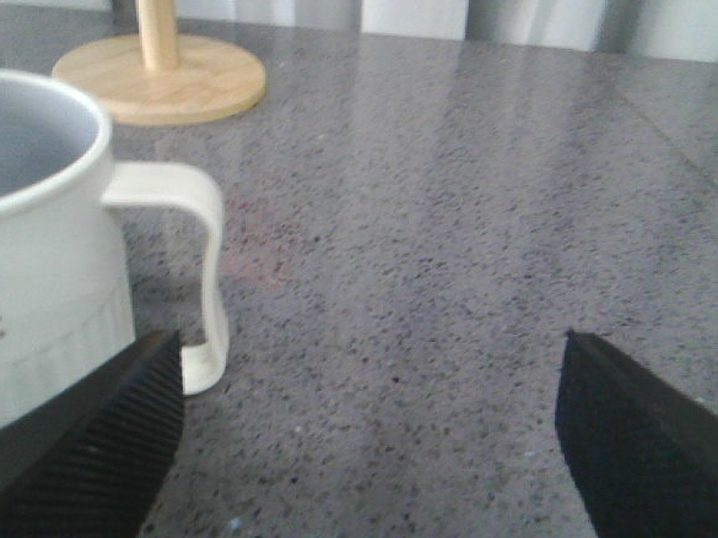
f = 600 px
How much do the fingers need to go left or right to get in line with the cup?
7.6 cm to the left
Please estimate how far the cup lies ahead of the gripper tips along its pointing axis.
2.7 cm
